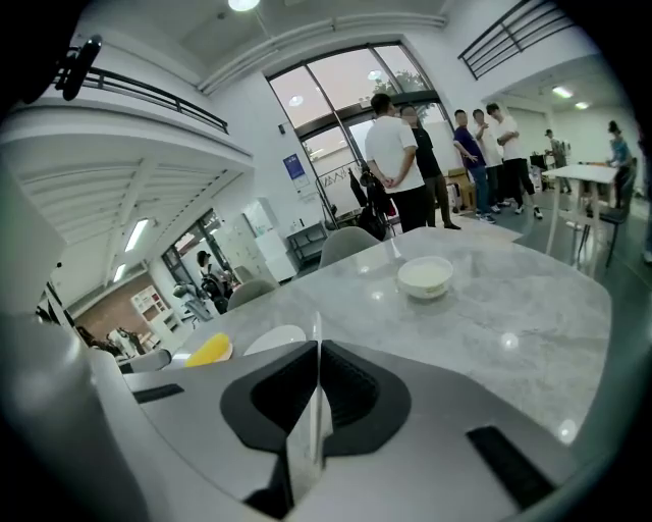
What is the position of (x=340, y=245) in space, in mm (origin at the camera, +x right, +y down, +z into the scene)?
(109, -111, 895)

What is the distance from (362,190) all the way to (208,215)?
12.326 feet

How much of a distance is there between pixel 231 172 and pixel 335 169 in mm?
2174

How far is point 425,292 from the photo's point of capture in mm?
226

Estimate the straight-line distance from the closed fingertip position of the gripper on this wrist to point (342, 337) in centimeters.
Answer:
18.5

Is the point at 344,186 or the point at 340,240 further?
the point at 344,186

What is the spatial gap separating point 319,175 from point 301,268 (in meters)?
1.97

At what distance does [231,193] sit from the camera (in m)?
2.92

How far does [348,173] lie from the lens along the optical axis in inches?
102.03

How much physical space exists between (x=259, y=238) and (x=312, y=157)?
6.559 ft

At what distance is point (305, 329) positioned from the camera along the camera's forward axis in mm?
330

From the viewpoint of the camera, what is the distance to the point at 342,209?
3051 mm

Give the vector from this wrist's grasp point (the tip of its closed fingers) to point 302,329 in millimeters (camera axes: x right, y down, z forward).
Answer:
(-39, 97, 227)

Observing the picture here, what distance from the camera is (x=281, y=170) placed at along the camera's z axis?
2731 mm

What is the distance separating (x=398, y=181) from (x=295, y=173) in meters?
2.21

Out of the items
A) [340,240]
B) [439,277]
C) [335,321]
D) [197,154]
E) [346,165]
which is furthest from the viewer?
[346,165]

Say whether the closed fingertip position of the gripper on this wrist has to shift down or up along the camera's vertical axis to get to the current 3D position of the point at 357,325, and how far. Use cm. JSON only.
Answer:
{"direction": "down", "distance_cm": 6.5}

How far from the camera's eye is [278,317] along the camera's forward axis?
41.8 centimetres

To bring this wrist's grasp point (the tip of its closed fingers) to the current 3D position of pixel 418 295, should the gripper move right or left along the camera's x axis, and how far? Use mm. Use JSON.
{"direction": "right", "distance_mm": 174}

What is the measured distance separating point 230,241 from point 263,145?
6.853 feet

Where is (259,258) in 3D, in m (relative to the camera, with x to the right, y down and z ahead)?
(-1.270, -0.114, 2.970)

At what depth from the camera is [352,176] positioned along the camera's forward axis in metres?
2.55

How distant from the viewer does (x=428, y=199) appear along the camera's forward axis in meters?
1.55

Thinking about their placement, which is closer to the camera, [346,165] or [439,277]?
[439,277]

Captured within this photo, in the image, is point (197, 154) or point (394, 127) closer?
point (394, 127)

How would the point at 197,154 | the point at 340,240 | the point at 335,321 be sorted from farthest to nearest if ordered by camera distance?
the point at 197,154, the point at 340,240, the point at 335,321

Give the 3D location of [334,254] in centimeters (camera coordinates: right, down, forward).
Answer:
(7.3, -5.7, 89.8)
